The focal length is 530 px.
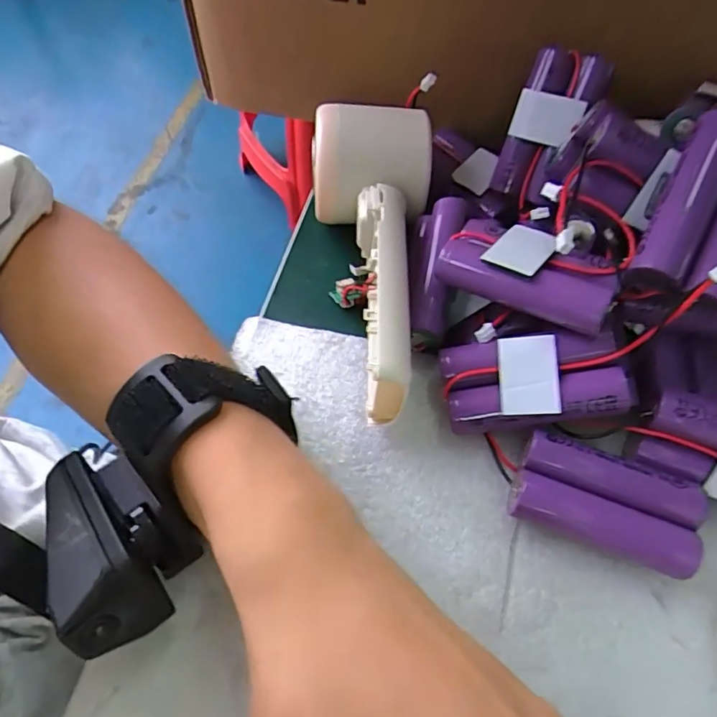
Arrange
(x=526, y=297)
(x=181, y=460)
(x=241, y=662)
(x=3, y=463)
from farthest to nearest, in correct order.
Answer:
1. (x=3, y=463)
2. (x=526, y=297)
3. (x=241, y=662)
4. (x=181, y=460)

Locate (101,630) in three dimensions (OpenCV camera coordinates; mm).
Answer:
(-76, 81, 158)

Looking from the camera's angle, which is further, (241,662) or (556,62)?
(556,62)

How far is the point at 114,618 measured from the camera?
15.8 centimetres

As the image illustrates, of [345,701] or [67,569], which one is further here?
[67,569]

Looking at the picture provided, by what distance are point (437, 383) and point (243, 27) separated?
0.710 ft

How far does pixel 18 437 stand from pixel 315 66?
0.32 meters

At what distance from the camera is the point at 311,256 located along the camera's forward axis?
0.28 m

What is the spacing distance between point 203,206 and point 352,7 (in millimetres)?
1206

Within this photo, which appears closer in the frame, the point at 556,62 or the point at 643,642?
the point at 643,642

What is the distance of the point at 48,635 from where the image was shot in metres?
0.27

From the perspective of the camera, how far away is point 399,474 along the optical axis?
0.21 metres

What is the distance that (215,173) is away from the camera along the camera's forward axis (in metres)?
1.33

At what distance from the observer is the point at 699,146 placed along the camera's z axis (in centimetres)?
19.1

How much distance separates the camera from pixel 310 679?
0.12m

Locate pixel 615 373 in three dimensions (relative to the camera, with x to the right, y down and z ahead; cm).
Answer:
(9.6, 0.6, 19.8)

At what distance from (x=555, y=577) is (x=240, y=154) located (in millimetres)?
1270

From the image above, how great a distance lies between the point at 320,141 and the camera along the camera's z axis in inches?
10.29

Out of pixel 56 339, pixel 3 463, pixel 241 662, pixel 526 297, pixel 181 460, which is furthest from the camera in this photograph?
pixel 3 463

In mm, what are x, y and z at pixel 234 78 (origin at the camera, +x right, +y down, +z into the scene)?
(-74, -167, 316)

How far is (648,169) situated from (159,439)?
20.7 centimetres

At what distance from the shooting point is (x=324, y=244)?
284mm

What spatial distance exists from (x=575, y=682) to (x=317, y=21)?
310mm
